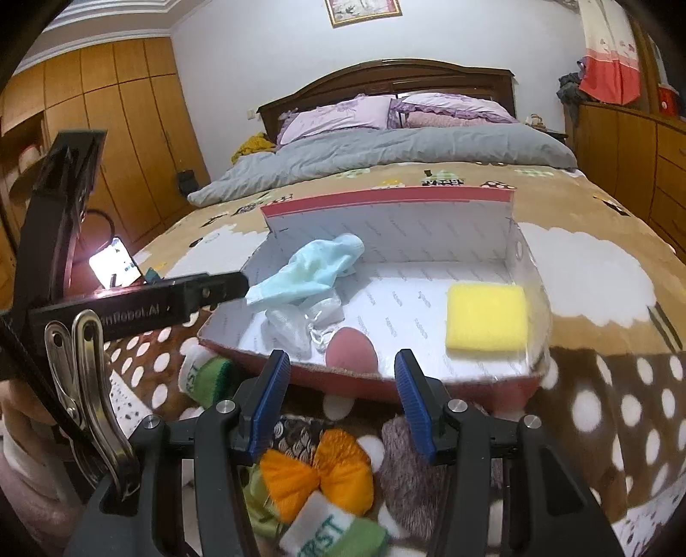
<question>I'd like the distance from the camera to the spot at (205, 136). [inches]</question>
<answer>Maybe 85.8 inches.</answer>
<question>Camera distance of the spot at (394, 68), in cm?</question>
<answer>144.6 centimetres.</answer>
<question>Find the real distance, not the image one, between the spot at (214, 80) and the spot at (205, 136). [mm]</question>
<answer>That's roughly 640 millimetres.</answer>
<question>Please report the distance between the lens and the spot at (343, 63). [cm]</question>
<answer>Depth: 152.5 centimetres.</answer>
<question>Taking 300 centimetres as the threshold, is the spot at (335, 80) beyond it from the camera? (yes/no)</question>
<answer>no</answer>
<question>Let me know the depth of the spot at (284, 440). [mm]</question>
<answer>I'd say 144 millimetres.</answer>
